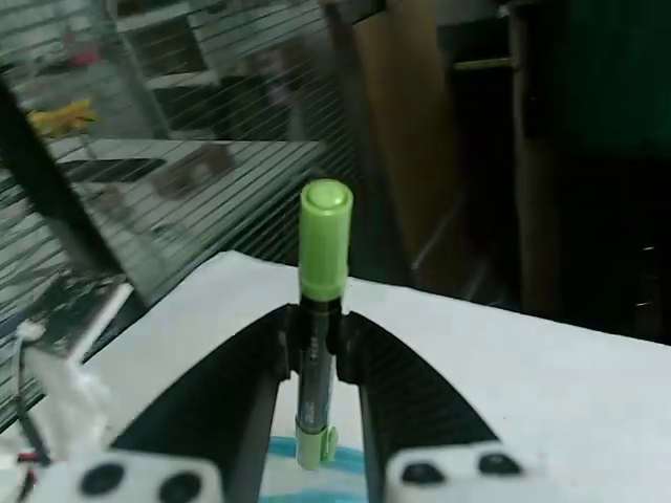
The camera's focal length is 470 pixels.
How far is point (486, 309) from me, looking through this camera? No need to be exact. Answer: 574 millimeters.
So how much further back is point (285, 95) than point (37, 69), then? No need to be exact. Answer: 390 millimeters.
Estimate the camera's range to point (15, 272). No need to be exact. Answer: 669 millimeters.
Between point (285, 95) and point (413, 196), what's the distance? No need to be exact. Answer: 514 millimeters.
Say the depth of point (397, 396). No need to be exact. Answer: 98 millimeters.
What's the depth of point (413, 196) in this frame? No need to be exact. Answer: 1367 millimeters.
